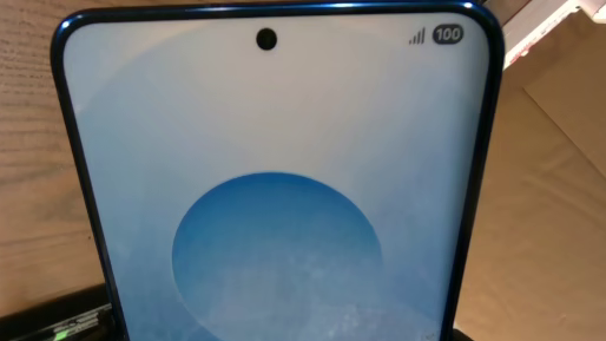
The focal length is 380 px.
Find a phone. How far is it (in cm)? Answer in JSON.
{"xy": [278, 124], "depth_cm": 6.8}
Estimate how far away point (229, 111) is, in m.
0.07
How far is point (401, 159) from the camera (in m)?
0.07
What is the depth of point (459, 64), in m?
0.06
